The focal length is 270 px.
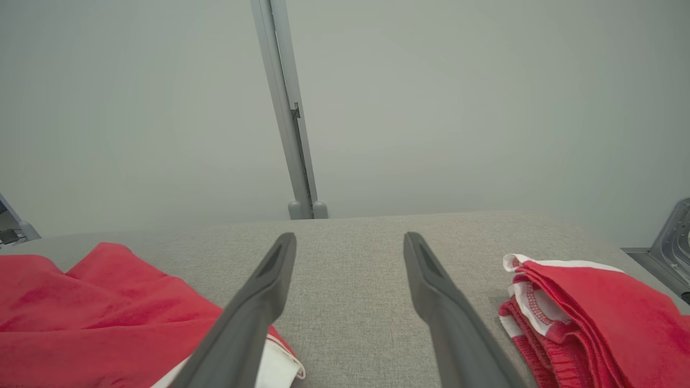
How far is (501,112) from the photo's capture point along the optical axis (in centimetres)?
58.7

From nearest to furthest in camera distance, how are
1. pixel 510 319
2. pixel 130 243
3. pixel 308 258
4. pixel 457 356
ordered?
pixel 457 356 → pixel 510 319 → pixel 308 258 → pixel 130 243

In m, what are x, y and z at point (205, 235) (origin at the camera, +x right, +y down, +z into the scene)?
(-0.227, 0.032, 0.432)

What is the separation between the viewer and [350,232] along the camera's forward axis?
395 millimetres

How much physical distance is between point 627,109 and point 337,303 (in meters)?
0.760

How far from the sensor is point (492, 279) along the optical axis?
28.7 centimetres

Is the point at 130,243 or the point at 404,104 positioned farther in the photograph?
the point at 404,104

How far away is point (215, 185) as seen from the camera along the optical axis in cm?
76.3

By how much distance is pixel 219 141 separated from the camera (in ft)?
2.270

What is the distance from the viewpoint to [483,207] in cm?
71.5

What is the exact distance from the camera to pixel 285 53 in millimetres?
574

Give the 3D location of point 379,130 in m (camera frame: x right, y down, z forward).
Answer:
(0.085, -0.206, 0.636)

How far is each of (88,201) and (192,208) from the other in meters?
0.351

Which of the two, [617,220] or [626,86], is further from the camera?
[617,220]

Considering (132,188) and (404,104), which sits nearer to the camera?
(404,104)

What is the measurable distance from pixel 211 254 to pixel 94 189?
28.92 inches

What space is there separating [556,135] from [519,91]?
0.145 meters

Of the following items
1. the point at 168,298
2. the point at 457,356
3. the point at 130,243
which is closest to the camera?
the point at 457,356

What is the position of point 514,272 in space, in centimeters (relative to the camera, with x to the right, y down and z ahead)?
(14.5, 4.8, 22.2)

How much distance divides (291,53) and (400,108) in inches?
10.47

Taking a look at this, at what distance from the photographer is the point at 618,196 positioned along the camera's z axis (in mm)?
655

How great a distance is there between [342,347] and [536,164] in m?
0.671

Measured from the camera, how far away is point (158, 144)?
0.705 m
